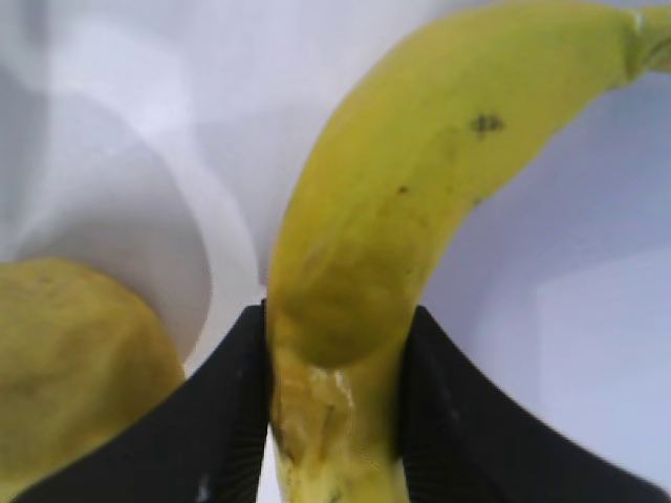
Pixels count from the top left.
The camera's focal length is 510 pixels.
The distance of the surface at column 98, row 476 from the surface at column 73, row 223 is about 3.7 inches.
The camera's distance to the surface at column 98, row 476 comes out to 2.4 inches.
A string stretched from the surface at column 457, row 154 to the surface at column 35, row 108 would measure 4.0 inches.
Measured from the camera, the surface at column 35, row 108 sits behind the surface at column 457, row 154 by 1.3 inches.
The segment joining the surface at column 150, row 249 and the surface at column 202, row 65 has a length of 2.0 inches.
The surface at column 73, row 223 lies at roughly 5.5 inches from the camera.
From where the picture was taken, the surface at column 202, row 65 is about 4.9 inches away.
